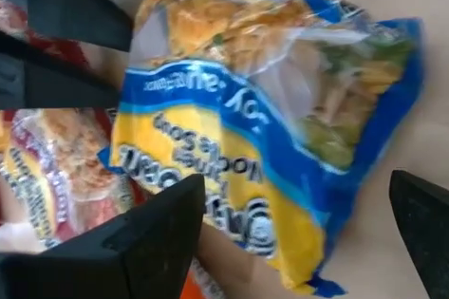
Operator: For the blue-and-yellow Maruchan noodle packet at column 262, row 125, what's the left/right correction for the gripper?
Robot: left 1.3 centimetres
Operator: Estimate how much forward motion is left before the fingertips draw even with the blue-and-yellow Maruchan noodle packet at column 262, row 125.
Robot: 0.6 centimetres
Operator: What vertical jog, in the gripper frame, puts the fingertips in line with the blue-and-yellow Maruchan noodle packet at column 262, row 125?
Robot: up 2.1 centimetres
